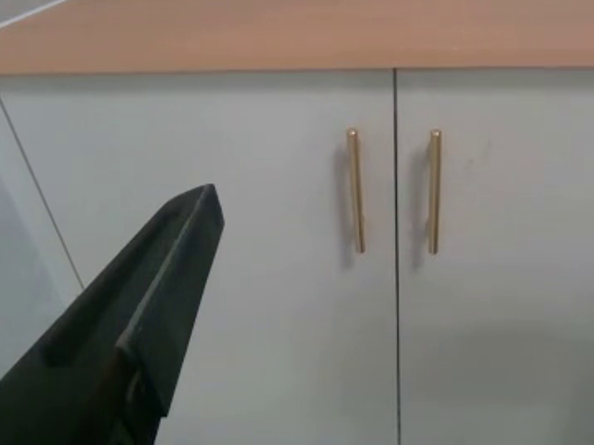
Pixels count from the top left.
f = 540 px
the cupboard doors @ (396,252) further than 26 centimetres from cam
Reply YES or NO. YES.
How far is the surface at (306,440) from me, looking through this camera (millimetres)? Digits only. 835
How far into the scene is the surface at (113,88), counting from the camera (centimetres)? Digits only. 53.7
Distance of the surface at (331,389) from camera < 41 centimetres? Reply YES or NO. NO.
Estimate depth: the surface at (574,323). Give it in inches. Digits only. 24.2
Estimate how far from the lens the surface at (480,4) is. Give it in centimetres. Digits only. 58.1
